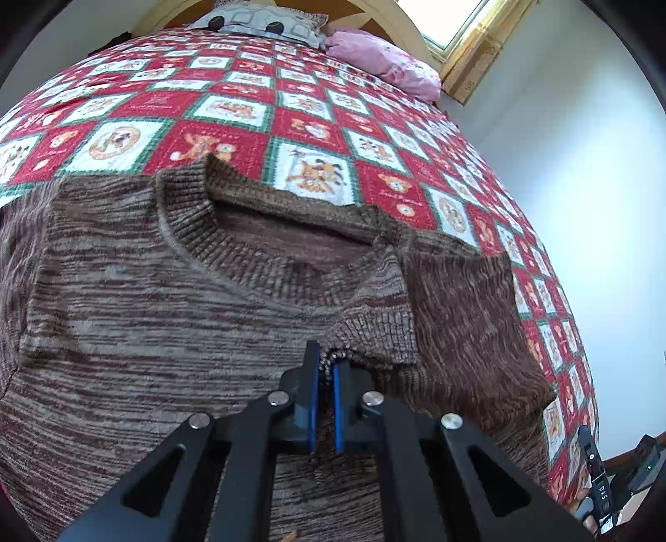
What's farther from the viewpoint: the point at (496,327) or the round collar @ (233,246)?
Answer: the point at (496,327)
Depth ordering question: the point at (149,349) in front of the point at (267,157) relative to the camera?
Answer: yes
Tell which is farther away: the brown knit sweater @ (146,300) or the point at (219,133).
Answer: the point at (219,133)
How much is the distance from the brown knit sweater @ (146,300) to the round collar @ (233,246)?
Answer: roughly 0.058 meters
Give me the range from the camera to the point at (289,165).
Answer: roughly 0.201 meters
